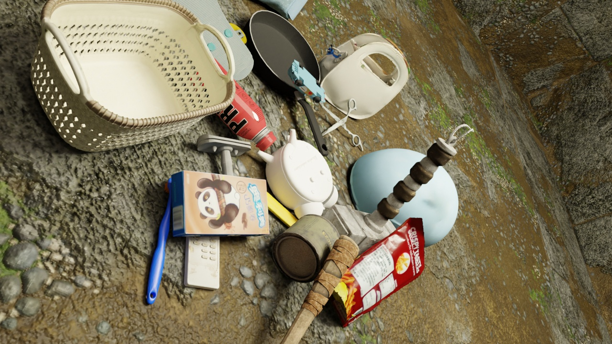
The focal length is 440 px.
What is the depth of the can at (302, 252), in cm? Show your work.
Opposite edges: (321, 216), (287, 276)
Real size ≈ 11.3 cm
Apparent size = √((321 - 287)² + (276 - 216)²) = 69 px
Distance = focal length × real size / apparent size = 440 × 11.3 / 69 = 72.1 cm
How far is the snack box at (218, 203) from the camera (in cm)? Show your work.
Opposite edges: (170, 202), (267, 201)
Real size ≈ 14.1 cm
Apparent size = √((267 - 170)² + (202 - 201)²) = 97 px
Distance = focal length × real size / apparent size = 440 × 14.1 / 97 = 64.0 cm
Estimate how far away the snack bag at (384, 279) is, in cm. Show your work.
Opposite edges: (335, 305), (424, 237)
Real size ≈ 19.6 cm
Apparent size = √((424 - 335)² + (305 - 237)²) = 112 px
Distance = focal length × real size / apparent size = 440 × 19.6 / 112 = 77.0 cm
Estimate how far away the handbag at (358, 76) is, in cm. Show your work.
Opposite edges: (320, 76), (408, 76)
Real size ≈ 20.9 cm
Apparent size = 408 - 320 = 88 px
Distance = focal length × real size / apparent size = 440 × 20.9 / 88 = 104.5 cm
